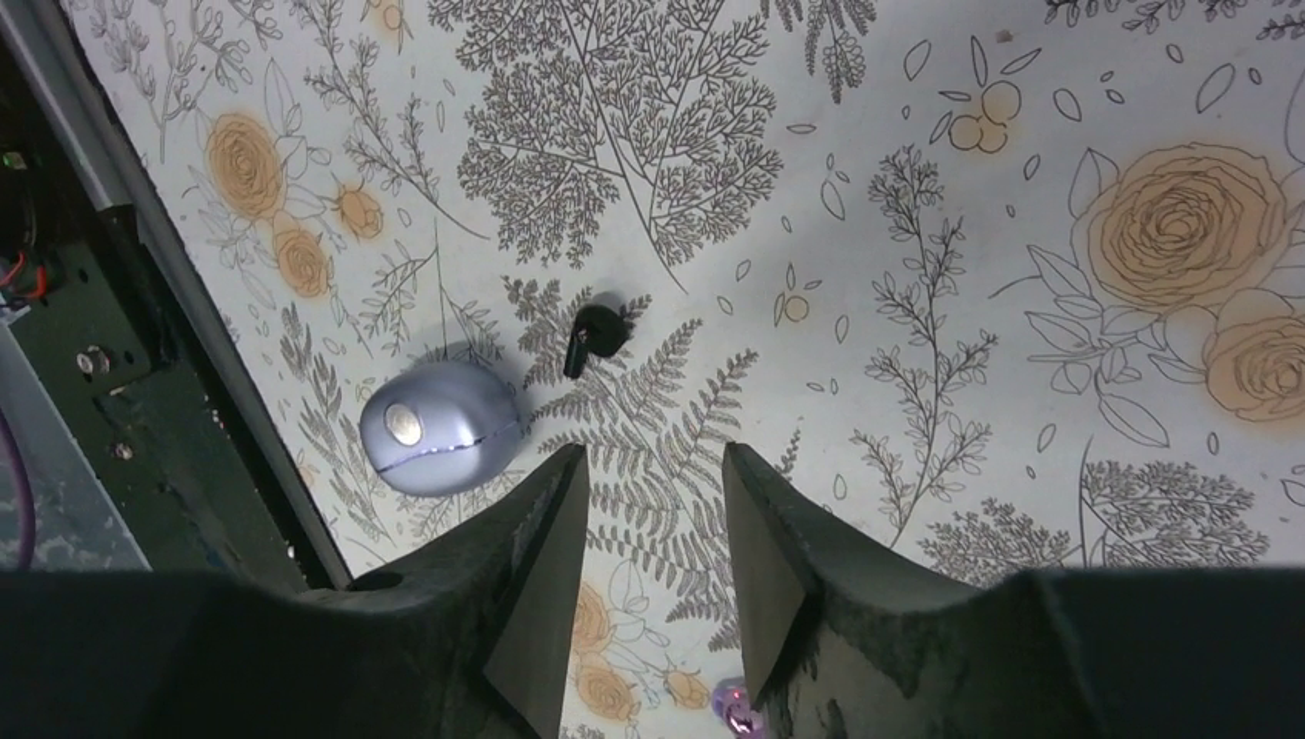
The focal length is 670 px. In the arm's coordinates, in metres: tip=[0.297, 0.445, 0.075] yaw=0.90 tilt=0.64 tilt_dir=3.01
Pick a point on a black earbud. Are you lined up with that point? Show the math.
Black earbud: at (600, 331)
Going straight down, the gripper lands at: (734, 369)
Error right in the image ≈ -0.043 m
Error up in the image ≈ 0.011 m
Image right, in the arm's axes = (cos(yaw), sin(yaw)) = (cos(0.90), sin(0.90)) = (0.622, 0.783)
Image up, in the arm's axes = (-sin(yaw), cos(yaw)) = (-0.783, 0.622)
Move = error right × image right + error up × image up = -0.043 × (0.622, 0.783) + 0.011 × (-0.783, 0.622) = (-0.035, -0.027) m
Goal = tip + move = (0.297, 0.445) + (-0.035, -0.027) = (0.262, 0.418) m
Length of the move = √((-0.035)² + (-0.027)²) = 0.044 m
Lined up (within 0.02 m)? 0.044 ≥ 0.02, so no
